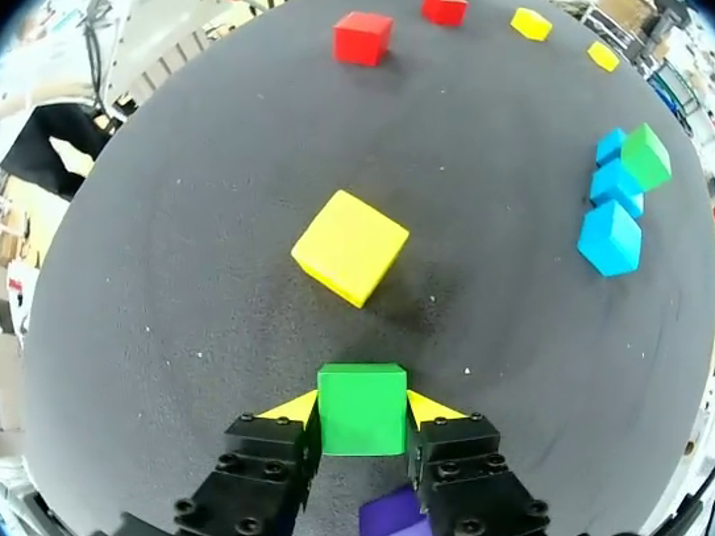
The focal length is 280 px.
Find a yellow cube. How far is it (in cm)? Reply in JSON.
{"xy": [352, 246], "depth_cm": 9.1}
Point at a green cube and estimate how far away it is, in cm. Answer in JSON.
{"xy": [362, 407], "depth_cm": 8.6}
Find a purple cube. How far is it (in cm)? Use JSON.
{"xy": [398, 530], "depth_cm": 7.9}
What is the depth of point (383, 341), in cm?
11.8
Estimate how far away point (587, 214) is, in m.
0.129
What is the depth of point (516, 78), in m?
0.147
